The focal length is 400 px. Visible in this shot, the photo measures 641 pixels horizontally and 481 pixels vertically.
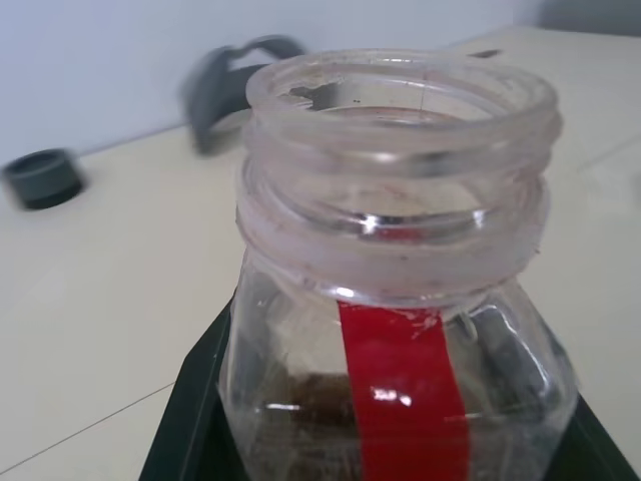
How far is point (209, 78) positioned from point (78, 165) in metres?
0.193

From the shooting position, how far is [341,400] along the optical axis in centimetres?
6.5

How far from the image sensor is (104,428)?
18.9 cm

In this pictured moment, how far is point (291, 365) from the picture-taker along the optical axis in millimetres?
80

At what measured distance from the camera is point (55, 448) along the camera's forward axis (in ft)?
0.605

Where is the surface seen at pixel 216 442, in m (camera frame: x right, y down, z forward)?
(-0.015, 0.030, 0.059)

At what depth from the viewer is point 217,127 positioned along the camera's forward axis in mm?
484

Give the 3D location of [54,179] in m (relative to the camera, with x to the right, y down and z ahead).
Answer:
(-0.254, -0.062, 0.379)

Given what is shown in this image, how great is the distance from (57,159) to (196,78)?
0.517 feet

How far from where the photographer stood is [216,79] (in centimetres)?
43.6

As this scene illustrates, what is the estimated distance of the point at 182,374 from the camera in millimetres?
72

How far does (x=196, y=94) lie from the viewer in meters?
0.386

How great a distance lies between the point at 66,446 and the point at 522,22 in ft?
3.210

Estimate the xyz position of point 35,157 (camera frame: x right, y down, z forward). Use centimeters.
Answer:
(-28.3, -8.7, 39.2)

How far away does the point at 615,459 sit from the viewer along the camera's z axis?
61 mm
